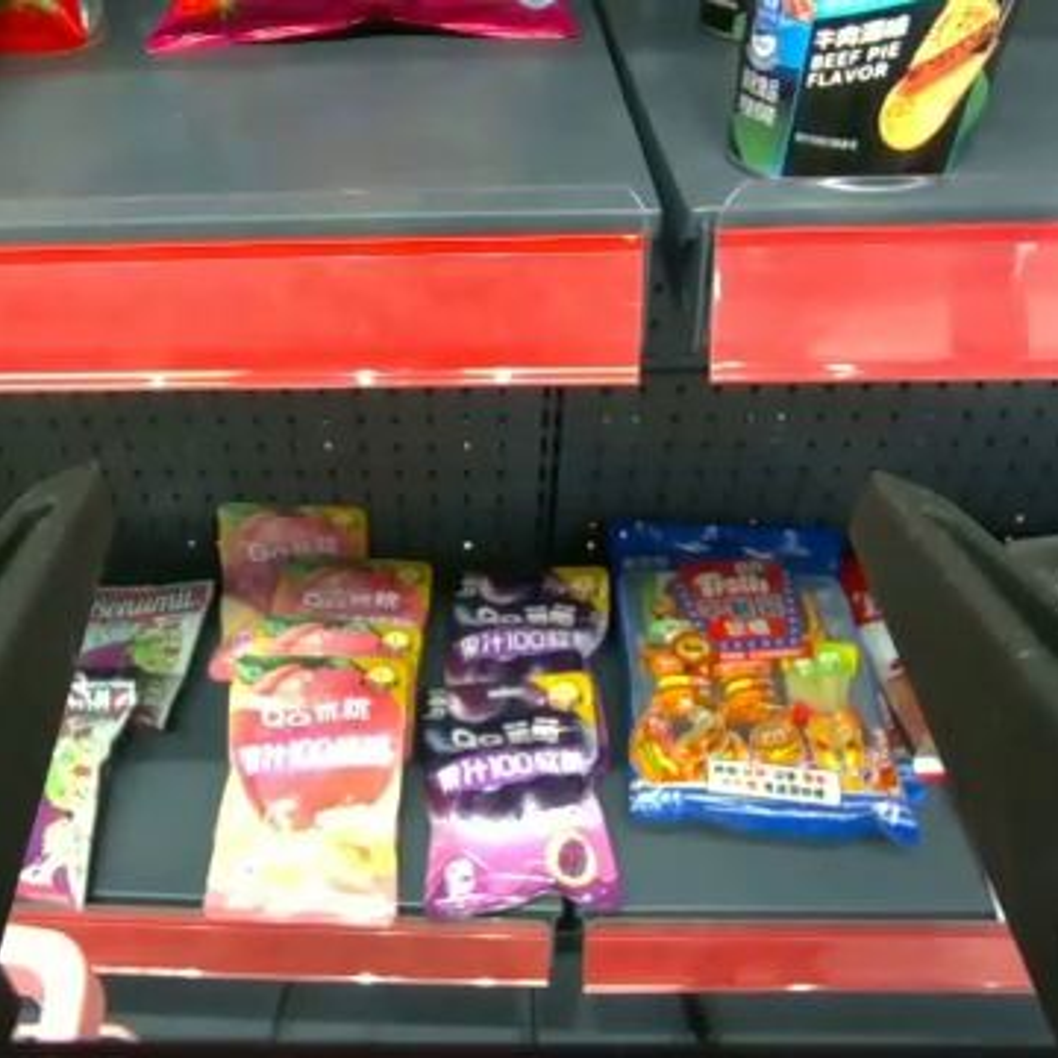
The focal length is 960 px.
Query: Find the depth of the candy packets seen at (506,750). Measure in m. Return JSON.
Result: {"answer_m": 0.596}
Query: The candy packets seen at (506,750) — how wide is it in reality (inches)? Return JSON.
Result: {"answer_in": 3.9}
